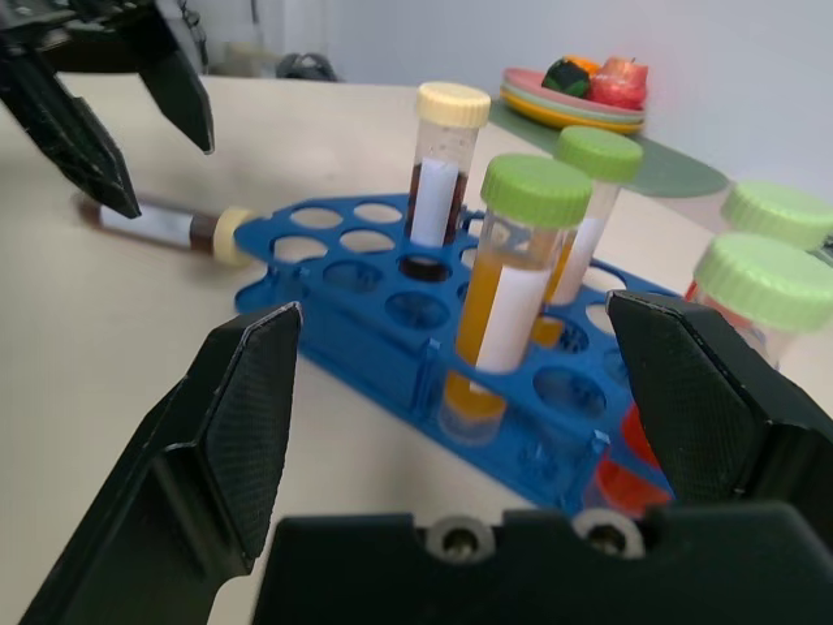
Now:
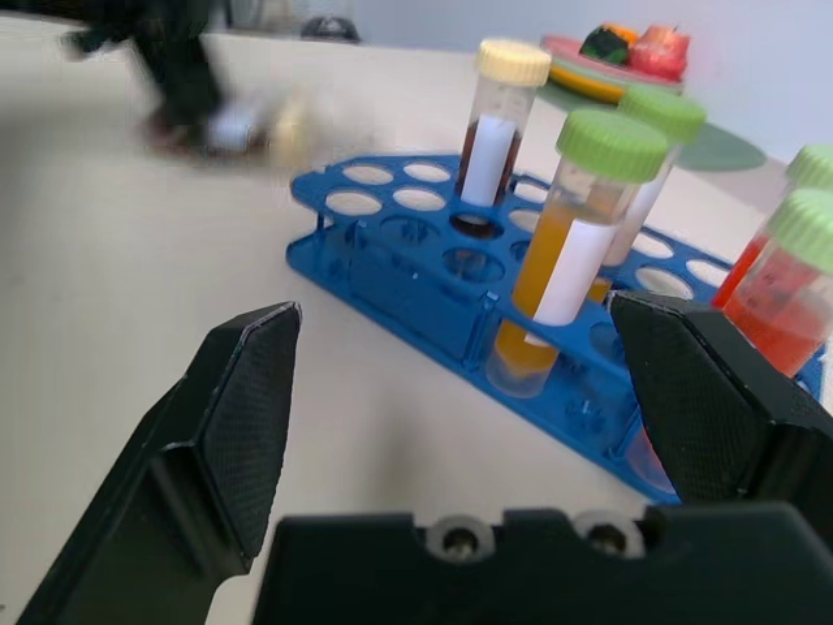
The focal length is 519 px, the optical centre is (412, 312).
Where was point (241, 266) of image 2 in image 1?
[188, 316]
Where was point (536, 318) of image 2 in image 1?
[478, 366]
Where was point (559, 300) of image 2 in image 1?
[497, 348]
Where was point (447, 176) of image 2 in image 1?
[397, 216]
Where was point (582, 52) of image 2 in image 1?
[544, 84]
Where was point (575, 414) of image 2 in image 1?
[528, 461]
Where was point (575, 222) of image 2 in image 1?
[505, 269]
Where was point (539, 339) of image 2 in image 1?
[483, 387]
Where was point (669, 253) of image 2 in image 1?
[623, 286]
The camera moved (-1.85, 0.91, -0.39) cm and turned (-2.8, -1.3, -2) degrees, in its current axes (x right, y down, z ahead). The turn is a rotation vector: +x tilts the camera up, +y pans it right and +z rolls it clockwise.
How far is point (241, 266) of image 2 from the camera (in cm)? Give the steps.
In image 1: (188, 316)
Lens distortion: small
Corrected for the turn = (188, 316) rotated by (2.8, 1.3, 2) degrees = (202, 283)
Disparity in x = 202 − 241 = -39 px
Pixels from centre = 202 − 412 = -210 px
Depth = (focal length × move right − pixels from centre × move ahead) ÷ disparity = (519 × (-1.85) − (-210) × (-0.39)) ÷ (-39) = (-960.15 − 81.9) ÷ (-39) = -1042.05 ÷ (-39) = 26.7 cm
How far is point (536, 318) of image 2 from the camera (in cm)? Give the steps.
In image 1: (478, 366)
Lens distortion: small
Corrected for the turn = (478, 366) rotated by (2.8, 1.3, 2) degrees = (488, 343)
Disparity in x = 488 − 536 = -48 px
Pixels from centre = 488 − 412 = 76 px
Depth = (focal length × move right − pixels from centre × move ahead) ÷ disparity = (519 × (-1.85) − 76 × (-0.39)) ÷ (-48) = (-960.15 − (-29.64)) ÷ (-48) = -930.51 ÷ (-48) = 19.4 cm
